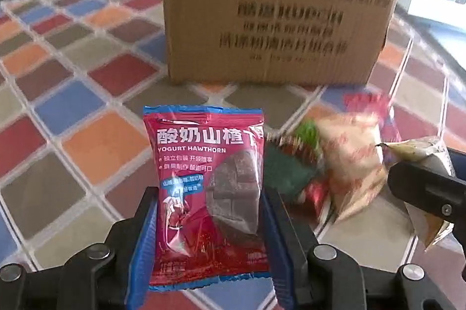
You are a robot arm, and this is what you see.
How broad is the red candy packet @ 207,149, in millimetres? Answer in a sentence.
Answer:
The red candy packet @ 207,149 is approximately 39 mm in width.
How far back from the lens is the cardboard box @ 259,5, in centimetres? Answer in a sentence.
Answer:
The depth of the cardboard box @ 259,5 is 25.6 cm.
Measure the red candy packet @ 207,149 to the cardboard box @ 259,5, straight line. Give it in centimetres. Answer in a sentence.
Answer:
Taking depth into account, the red candy packet @ 207,149 and the cardboard box @ 259,5 are 18.3 cm apart.
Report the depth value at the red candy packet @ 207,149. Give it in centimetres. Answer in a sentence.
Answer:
The red candy packet @ 207,149 is at a depth of 12.1 cm.
